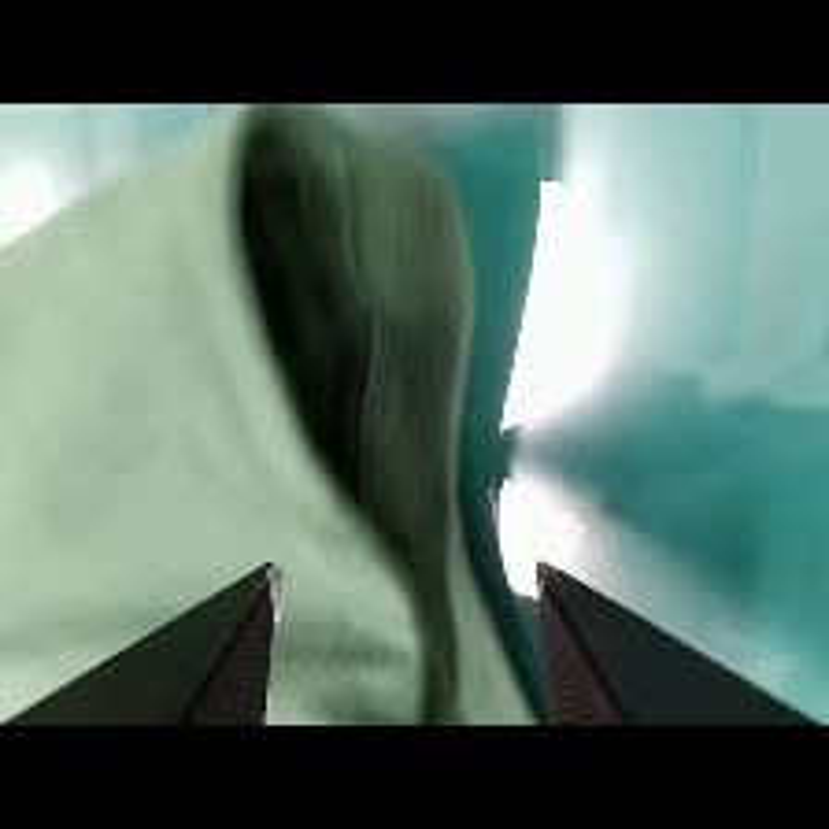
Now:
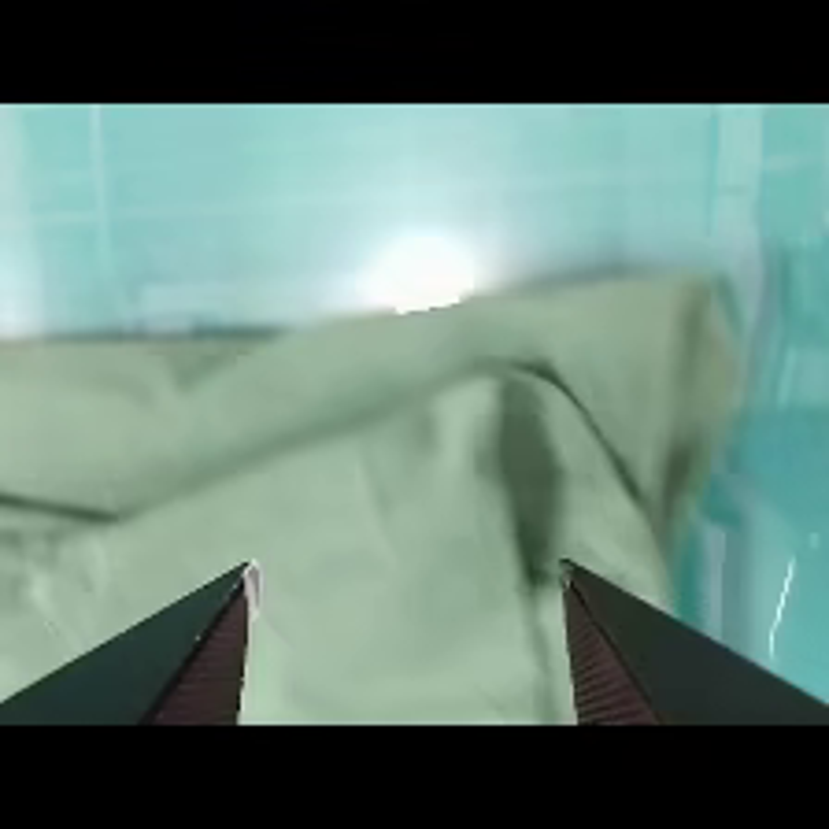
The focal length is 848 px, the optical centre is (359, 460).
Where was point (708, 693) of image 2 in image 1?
on the gripper
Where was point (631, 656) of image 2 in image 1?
on the gripper
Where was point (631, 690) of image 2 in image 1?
on the gripper
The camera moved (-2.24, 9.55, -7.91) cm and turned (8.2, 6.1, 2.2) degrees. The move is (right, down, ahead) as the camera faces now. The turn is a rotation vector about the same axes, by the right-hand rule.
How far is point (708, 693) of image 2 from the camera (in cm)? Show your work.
In image 1: it moves with the camera, so can't triangulate
Depth by eye ~ 11.7 cm
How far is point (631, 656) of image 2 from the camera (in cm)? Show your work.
In image 1: it moves with the camera, so can't triangulate
Depth by eye ~ 13.8 cm
